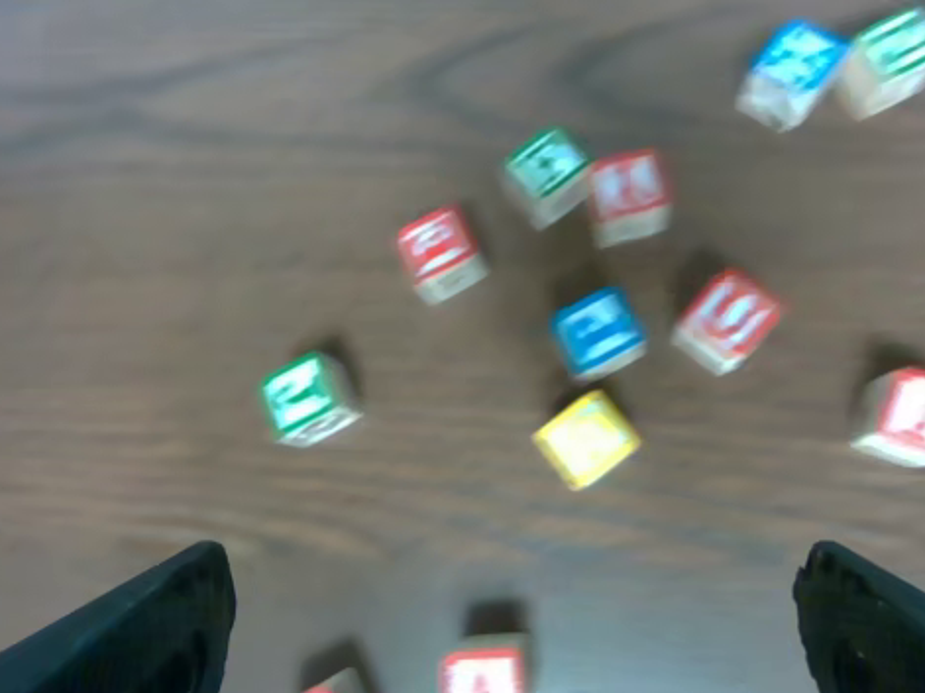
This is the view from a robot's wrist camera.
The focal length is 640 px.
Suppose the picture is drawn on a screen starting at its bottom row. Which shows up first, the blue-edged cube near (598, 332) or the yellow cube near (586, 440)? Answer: the yellow cube
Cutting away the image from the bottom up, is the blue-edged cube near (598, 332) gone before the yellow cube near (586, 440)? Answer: no
